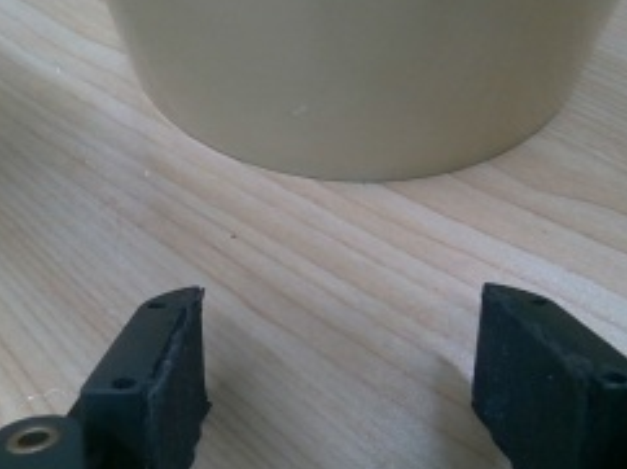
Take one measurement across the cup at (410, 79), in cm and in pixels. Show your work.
Actual span ≈ 10.7 cm
Edge pixels: (141, 79), (573, 79)
Apparent span = 573 − 141 = 432 px
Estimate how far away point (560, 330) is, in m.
0.075
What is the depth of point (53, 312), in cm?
12.0
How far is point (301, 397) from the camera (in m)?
0.110
